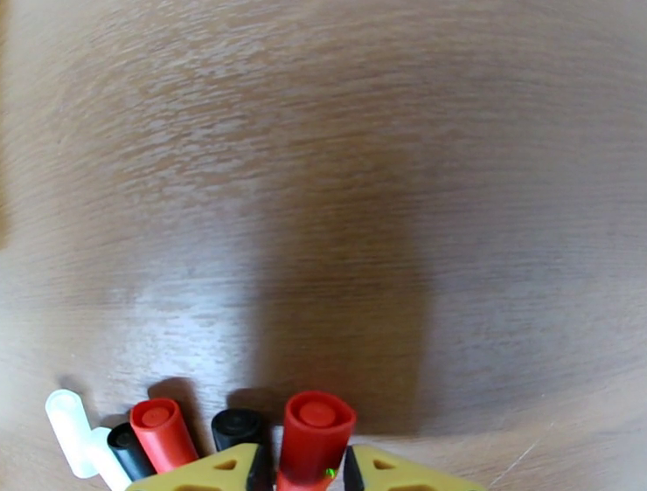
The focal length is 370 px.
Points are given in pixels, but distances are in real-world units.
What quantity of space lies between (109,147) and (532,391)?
0.462ft

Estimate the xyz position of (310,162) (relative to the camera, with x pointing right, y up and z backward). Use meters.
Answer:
(-0.003, 0.019, -0.081)

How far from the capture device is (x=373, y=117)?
0.078 meters

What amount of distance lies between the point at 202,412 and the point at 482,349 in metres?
0.085

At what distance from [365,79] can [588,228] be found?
0.231 feet

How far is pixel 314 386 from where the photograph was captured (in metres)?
0.096

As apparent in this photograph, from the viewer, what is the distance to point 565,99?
0.236ft

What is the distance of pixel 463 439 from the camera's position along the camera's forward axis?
0.321 feet

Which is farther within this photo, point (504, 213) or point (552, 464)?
point (552, 464)

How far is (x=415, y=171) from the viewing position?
80 millimetres

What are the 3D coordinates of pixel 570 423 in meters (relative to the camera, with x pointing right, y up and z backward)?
(0.089, -0.061, -0.096)

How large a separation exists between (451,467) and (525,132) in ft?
0.346

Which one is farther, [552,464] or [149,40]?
[552,464]

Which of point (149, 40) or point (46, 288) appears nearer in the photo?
point (149, 40)

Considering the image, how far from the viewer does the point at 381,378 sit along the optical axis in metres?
0.094

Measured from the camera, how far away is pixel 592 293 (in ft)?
0.275

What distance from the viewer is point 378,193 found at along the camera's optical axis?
8.2cm

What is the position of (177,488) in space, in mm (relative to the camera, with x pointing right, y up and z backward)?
(-31, -51, -60)

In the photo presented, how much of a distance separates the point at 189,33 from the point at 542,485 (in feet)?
0.644

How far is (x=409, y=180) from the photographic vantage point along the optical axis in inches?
3.19

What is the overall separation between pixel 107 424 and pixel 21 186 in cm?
9.1
